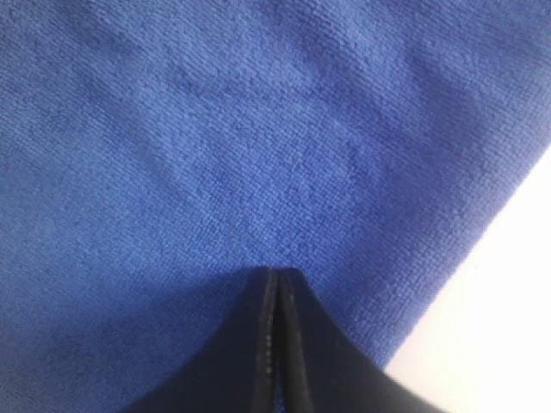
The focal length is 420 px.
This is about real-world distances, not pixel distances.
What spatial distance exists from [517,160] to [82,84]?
12.1 cm

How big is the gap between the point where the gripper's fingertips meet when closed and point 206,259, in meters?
0.022

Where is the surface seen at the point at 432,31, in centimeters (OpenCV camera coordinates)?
(4.3, -4.2, 11.5)

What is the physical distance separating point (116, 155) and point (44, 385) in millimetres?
73

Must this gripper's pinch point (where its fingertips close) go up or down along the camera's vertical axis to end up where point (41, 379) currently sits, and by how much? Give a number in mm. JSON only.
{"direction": "down", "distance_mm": 25}

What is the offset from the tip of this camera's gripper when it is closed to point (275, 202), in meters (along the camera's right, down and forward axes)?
(0.001, -0.028, 0.000)

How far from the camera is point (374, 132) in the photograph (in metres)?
0.118

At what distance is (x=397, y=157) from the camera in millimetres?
118

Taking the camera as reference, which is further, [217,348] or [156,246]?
[156,246]

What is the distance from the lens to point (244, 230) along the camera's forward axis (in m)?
0.121

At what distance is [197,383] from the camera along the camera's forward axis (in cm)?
6.5

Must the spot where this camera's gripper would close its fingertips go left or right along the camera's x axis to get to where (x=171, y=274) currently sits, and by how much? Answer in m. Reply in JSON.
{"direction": "left", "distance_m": 0.029}

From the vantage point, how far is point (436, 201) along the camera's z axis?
0.376 ft

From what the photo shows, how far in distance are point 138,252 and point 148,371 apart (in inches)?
1.38

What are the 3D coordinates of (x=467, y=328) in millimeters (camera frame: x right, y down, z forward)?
(56, 41, 125)

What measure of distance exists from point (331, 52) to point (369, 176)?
0.117 ft

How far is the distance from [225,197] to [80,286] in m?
0.051

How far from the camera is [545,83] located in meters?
0.109

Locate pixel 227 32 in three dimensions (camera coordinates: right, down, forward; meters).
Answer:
(-0.013, -0.044, 0.119)

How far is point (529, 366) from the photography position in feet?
0.409

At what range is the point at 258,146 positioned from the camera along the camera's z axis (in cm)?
12.0

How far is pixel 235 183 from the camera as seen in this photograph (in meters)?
0.121

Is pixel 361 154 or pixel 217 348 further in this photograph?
pixel 361 154

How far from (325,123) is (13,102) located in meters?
0.090
